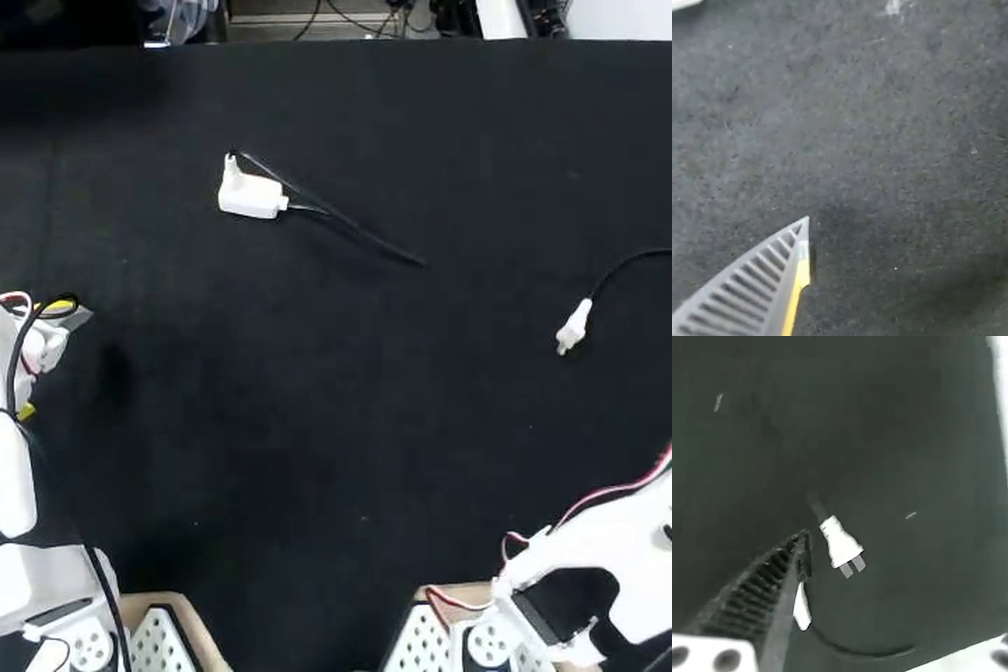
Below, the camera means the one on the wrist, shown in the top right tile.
What's the camera depth reading for the spot at x=840, y=171 (meters)?
=> Roughly 0.129 metres
What's the range from the camera to the spot at x=699, y=178 (meters)?
=> Roughly 0.127 metres
From this vantage point, how far off is the spot at x=944, y=235 (meters)?
=> Roughly 0.140 metres
depth from camera for the spot at x=845, y=29
Report lengths in meters.
=> Roughly 0.114 metres
What's the depth of the spot at x=877, y=125 in this frame (meters)?
=> Roughly 0.125 metres
Distance between the spot at x=944, y=235 and the spot at x=840, y=171 please
Report lengths in meters.
=> Roughly 0.043 metres
Please report the distance between the lens and the spot at x=916, y=118. Report lengths in meters.
=> Roughly 0.125 metres
